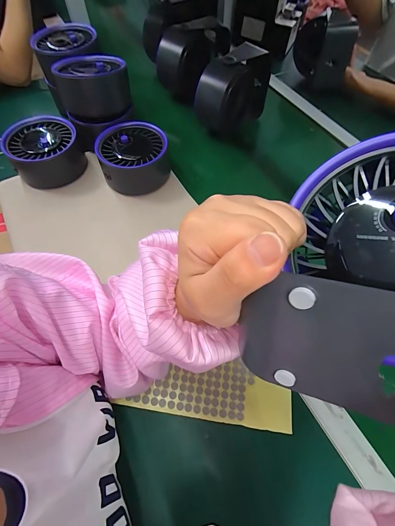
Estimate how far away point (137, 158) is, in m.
0.518
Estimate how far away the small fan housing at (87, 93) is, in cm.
55.7
